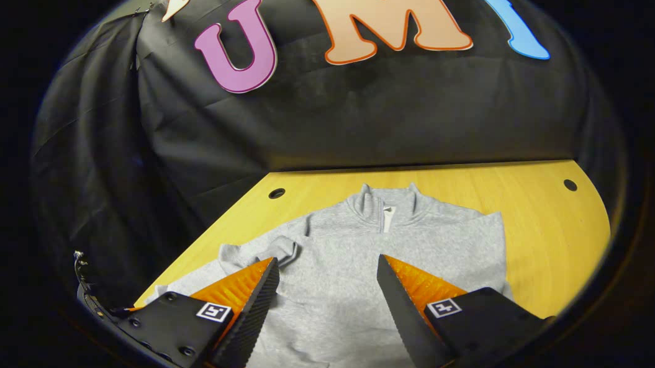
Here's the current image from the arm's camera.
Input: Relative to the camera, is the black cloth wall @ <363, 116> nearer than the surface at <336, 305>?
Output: No
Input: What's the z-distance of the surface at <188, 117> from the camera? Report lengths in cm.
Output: Approximately 54.4 cm
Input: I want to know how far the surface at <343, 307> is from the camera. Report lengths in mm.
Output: Approximately 218 mm
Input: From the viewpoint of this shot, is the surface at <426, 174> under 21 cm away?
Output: No
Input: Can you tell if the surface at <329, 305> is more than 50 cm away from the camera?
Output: No
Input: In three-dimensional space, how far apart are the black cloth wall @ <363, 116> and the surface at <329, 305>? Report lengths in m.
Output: Approximately 0.446 m
